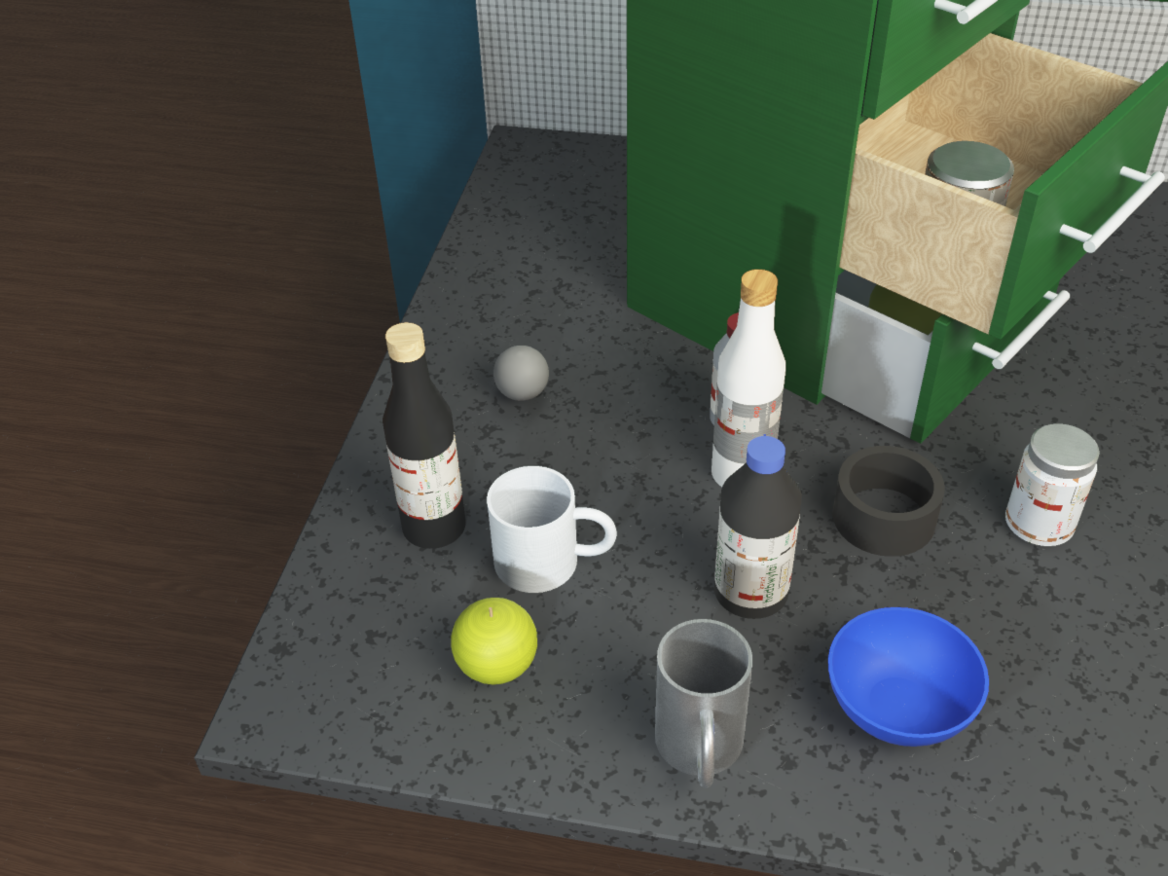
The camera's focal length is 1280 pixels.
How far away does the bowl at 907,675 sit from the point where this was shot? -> Close to 106.6 cm.
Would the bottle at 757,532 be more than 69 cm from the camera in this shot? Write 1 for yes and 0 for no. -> 1
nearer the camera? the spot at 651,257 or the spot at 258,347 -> Should be the spot at 651,257.
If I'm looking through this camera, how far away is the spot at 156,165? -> I'd estimate 321.1 cm.
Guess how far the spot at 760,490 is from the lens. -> Estimated at 102.6 cm.
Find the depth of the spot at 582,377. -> The depth is 135.1 cm.
